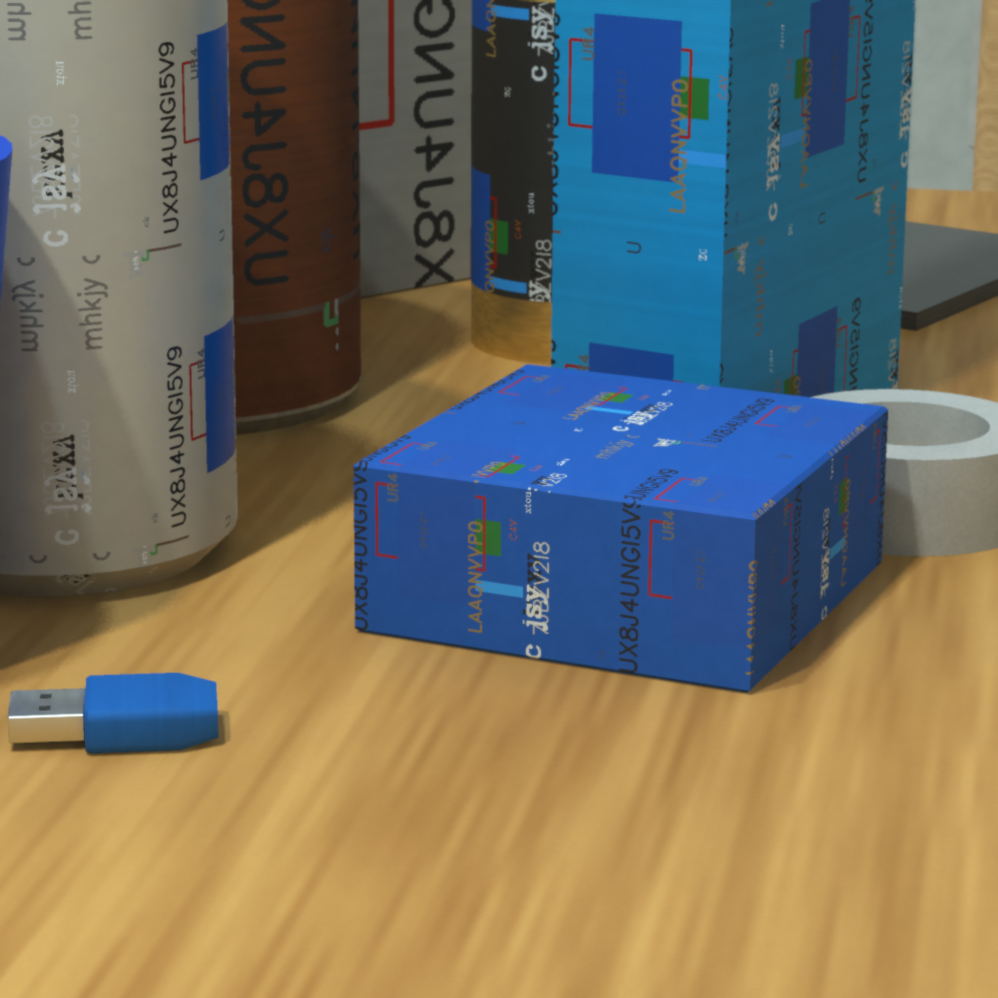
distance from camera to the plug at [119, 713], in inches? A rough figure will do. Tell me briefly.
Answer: It's 19 inches away.
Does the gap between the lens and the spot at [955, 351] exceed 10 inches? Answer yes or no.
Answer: yes
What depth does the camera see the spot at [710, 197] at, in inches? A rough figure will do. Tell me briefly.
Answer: The spot at [710, 197] sits about 23 inches away.
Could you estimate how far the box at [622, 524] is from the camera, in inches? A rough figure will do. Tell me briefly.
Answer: The camera is 20 inches from the box at [622, 524].
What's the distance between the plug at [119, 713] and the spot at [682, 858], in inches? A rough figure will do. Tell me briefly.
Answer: roughly 4 inches
